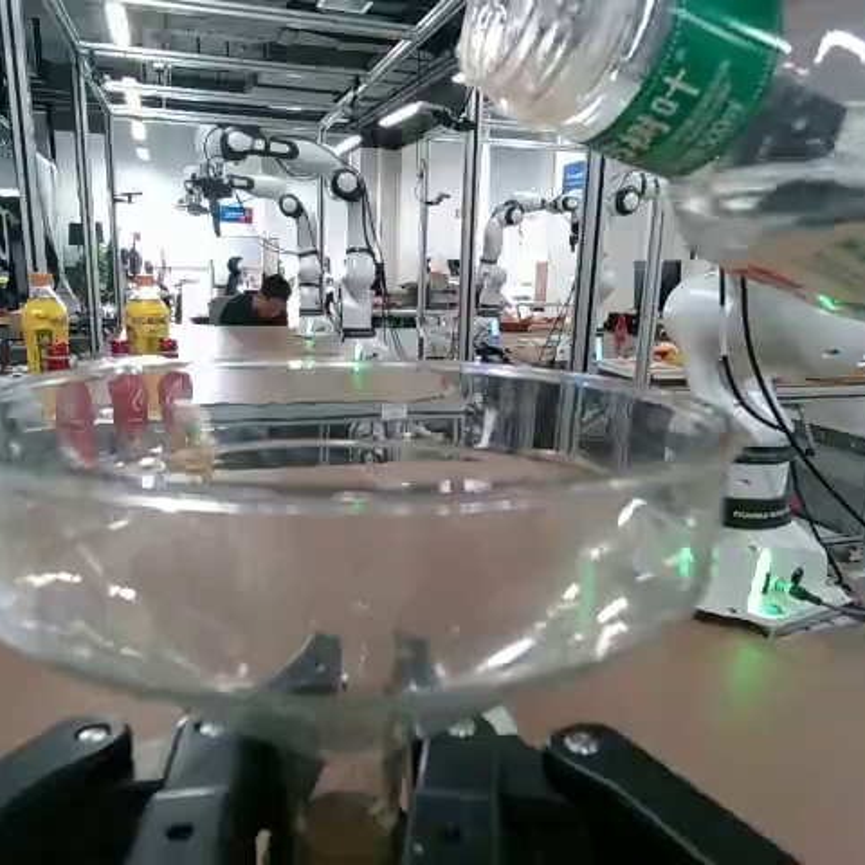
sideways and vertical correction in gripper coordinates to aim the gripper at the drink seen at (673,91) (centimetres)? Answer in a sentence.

It's 10.8 cm to the right and 16.9 cm up in the gripper's frame.

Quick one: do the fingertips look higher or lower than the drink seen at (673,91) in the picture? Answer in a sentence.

In the picture, the fingertips appear lower than the drink seen at (673,91).

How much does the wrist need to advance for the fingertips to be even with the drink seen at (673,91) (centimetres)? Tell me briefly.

13.2 cm.

